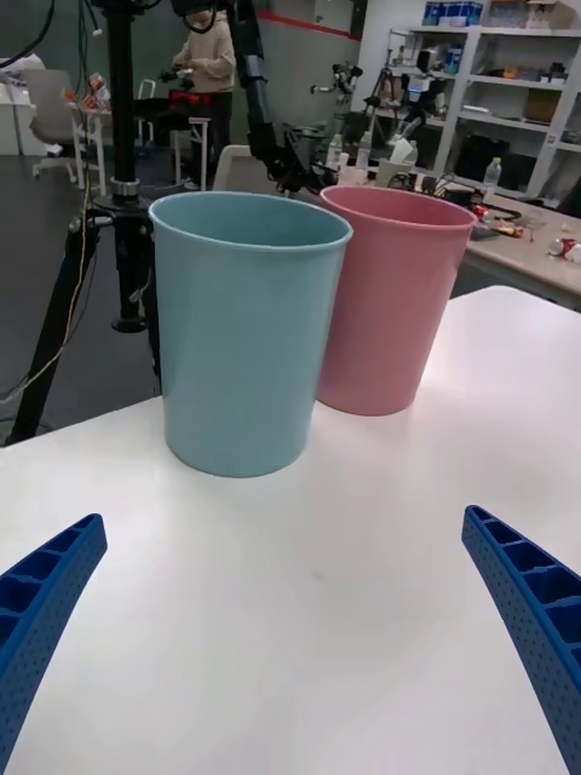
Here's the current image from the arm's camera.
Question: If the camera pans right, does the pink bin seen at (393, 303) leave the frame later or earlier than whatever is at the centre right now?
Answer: later

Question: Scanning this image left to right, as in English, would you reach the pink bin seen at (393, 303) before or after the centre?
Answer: after

